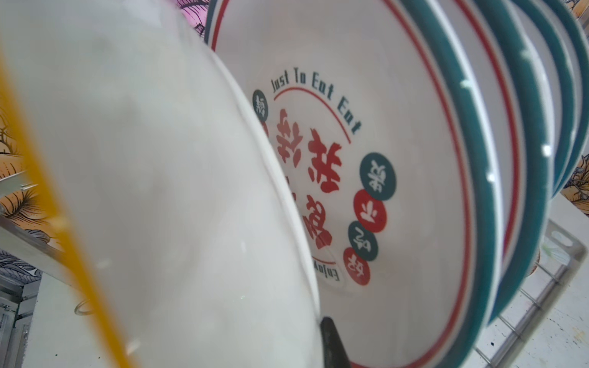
Say how far point (331, 117) is from point (337, 357). (in centimetres) Just the number.
=> 8.5
Which is the more distant of point (371, 219) and point (452, 348)?
=> point (371, 219)
I'm checking: point (519, 149) further than 10 cm from the camera? Reply YES or NO.
=> NO
Where along the depth axis is point (331, 117), counting from the camera in centimetres? Just the number.
=> 11.5
What's the straight distance from point (527, 107) over to point (519, 149) in centimetres? Just the number.
=> 1.1
Need depth of point (527, 107) from the camera. (in centimetres) Just the number.
=> 7.0
